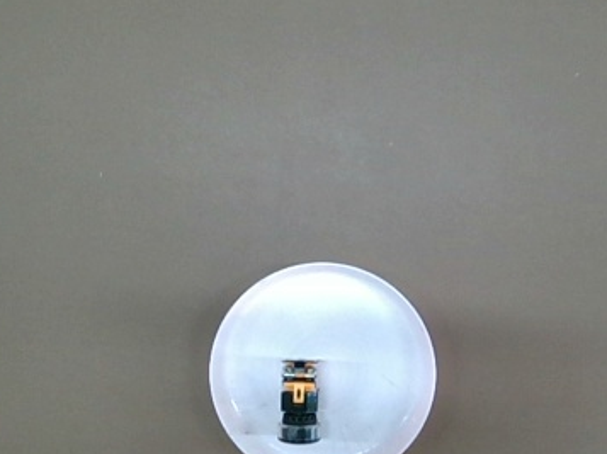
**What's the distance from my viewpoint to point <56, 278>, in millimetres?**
562 mm

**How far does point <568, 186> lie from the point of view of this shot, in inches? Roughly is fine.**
21 in

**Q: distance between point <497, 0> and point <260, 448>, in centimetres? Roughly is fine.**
41 cm

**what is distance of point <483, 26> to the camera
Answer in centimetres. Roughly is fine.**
53 cm

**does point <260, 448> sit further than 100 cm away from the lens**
No

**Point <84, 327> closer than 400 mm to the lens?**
No

